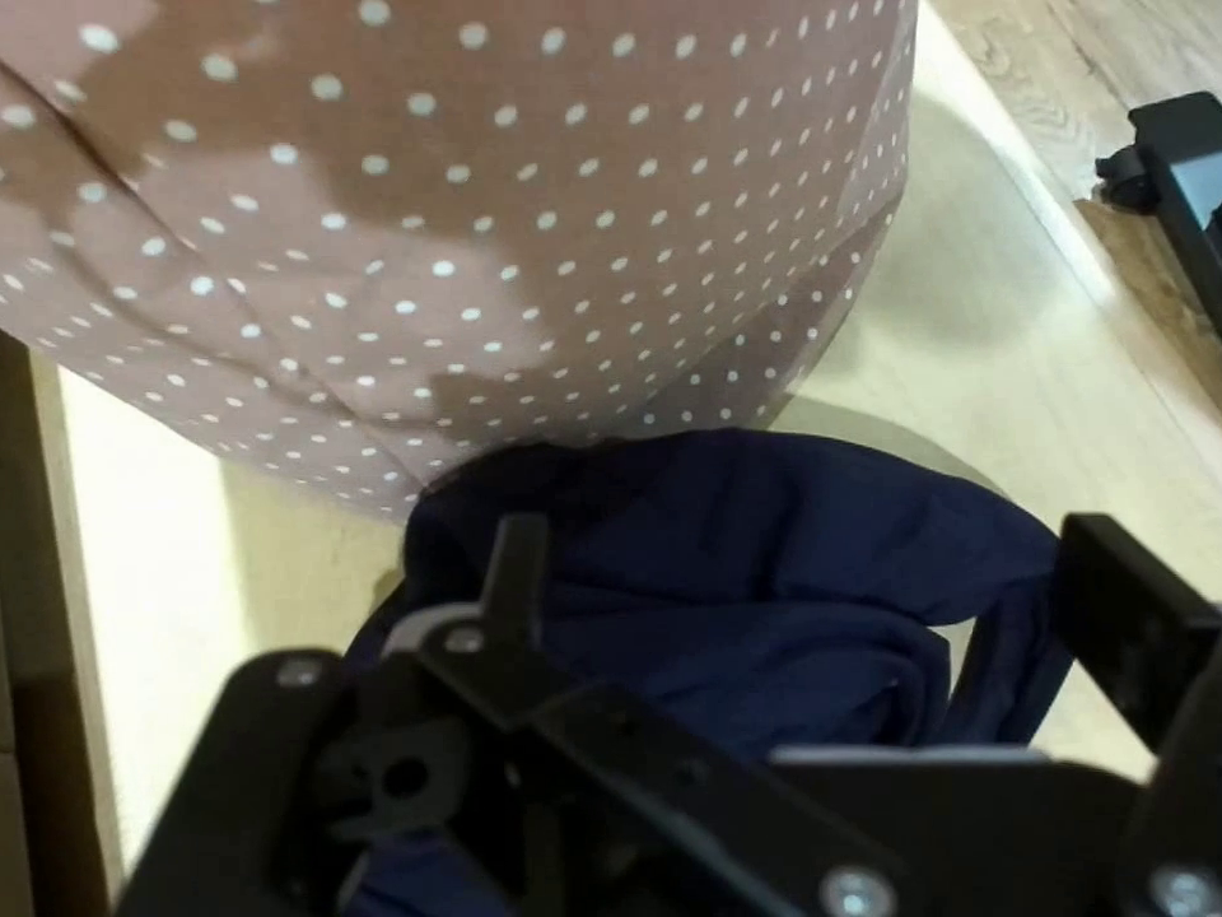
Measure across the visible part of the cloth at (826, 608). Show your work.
Actual span ~ 24.2 cm
Edge pixels: (417, 511), (1067, 666)
Apparent span = sqrt((1067 - 417)**2 + (666 - 511)**2) = 668 px
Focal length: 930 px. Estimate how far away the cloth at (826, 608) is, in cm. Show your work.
Distance from the camera = focal length * actual span / apparent span = 930 * 24.2 / 668 = 33.7 cm
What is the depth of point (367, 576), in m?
0.415
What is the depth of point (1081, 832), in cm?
8.7
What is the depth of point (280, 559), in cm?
42.4
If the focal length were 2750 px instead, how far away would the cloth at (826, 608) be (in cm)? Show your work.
Distance from the camera = focal length * actual span / apparent span = 2750 * 24.2 / 668 = 99.6 cm
